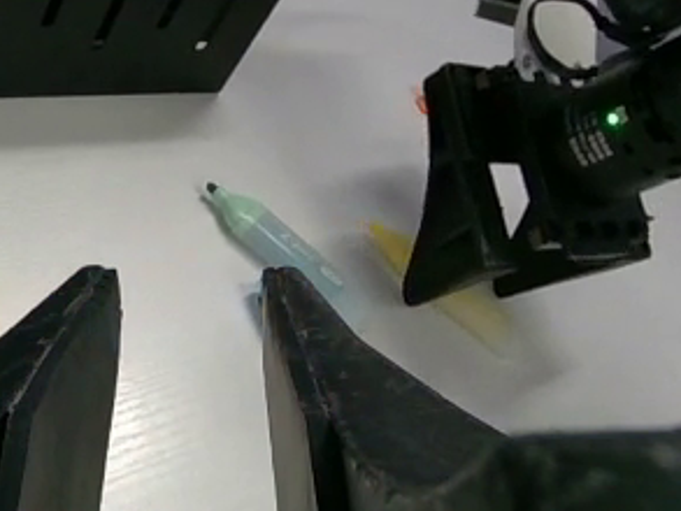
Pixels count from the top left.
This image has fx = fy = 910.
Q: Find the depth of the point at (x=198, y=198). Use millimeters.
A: 453
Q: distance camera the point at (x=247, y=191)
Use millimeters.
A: 474
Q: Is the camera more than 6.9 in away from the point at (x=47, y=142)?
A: yes
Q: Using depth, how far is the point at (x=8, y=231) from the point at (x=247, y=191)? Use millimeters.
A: 136
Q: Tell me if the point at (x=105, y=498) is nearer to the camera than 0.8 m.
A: yes
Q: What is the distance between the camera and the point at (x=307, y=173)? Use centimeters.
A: 50.9
